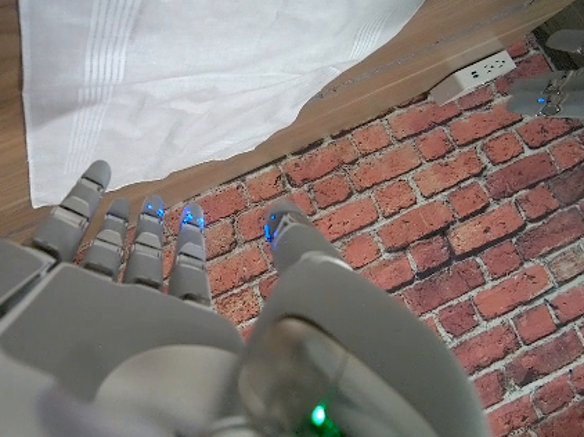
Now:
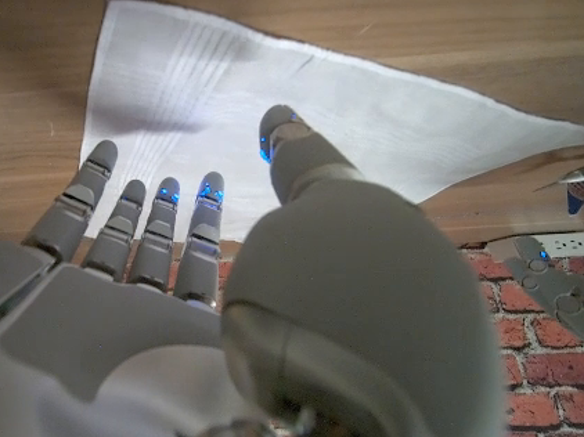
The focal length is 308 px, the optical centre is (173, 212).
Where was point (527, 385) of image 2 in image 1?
[494, 201]
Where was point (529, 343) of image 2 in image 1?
[485, 166]
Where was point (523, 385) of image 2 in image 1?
[491, 203]
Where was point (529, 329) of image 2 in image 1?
[481, 155]
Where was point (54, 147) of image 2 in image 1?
out of view
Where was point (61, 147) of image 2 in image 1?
out of view
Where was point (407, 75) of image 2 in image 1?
out of view
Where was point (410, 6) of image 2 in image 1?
out of view
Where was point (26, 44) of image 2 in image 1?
out of view
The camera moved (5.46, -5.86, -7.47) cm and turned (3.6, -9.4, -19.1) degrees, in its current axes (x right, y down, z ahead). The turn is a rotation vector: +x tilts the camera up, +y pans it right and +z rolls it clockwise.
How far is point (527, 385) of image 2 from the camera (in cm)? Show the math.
Same point in image 1: (494, 201)
Lens distortion: small, but non-square pixels can throw off triangulation
Depth by eye: about 64.7 cm
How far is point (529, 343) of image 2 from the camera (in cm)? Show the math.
Same point in image 1: (485, 166)
Lens distortion: small, but non-square pixels can throw off triangulation
Depth by eye: about 66.9 cm
